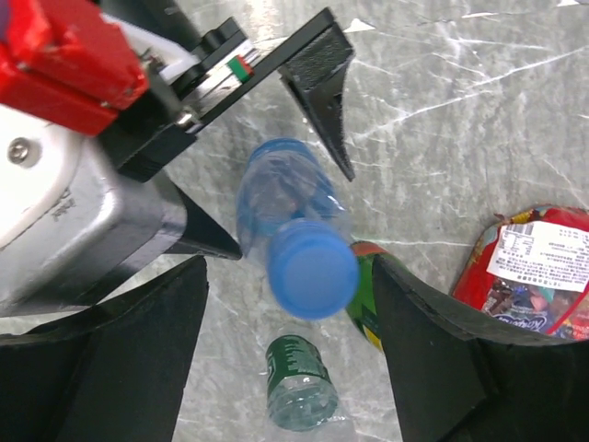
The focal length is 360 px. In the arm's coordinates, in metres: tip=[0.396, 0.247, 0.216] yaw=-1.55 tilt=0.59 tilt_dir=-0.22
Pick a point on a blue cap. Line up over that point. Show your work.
Blue cap: pixel (314, 271)
Spot straight below the gripper: (288, 263)
Gap right in the picture ≈ 0.006 m
Gap up in the picture ≈ 0.008 m (measured in the arm's xy plane; from this camera angle, the point appears below the landing spot)
Picture right, in the arm's axes = (cos(yaw), sin(yaw)) = (cos(-1.55), sin(-1.55)) = (0.021, -1.000)
Picture up, in the arm's axes = (-sin(yaw), cos(yaw)) = (1.000, 0.021)
Move = gap right · picture right + gap up · picture up = 0.006 · (0.021, -1.000) + 0.008 · (1.000, 0.021) = (0.008, -0.006) m
Goal = tip + move = (0.396, 0.247) + (0.008, -0.006) = (0.404, 0.241) m
Length of the move = √(0.008² + (-0.006)²) = 0.010 m
Lined up already (within 0.02 m)? 0.010 < 0.02, so yes
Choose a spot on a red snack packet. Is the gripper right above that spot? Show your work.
Red snack packet: pixel (525, 276)
Spot straight below the gripper: (288, 263)
Gap right in the picture ≈ 0.240 m
Gap up in the picture ≈ -0.093 m
Picture right, in the arm's axes = (cos(yaw), sin(yaw)) = (cos(-1.55), sin(-1.55)) = (0.021, -1.000)
Picture up, in the arm's axes = (-sin(yaw), cos(yaw)) = (1.000, 0.021)
Move = gap right · picture right + gap up · picture up = 0.240 · (0.021, -1.000) + (-0.093) · (1.000, 0.021) = (-0.088, -0.242) m
Goal = tip + move = (0.396, 0.247) + (-0.088, -0.242) = (0.308, 0.005) m
Length of the move = √((-0.088)² + (-0.242)²) = 0.258 m
Lined up (within 0.02 m)? 0.258 ≥ 0.02, so no
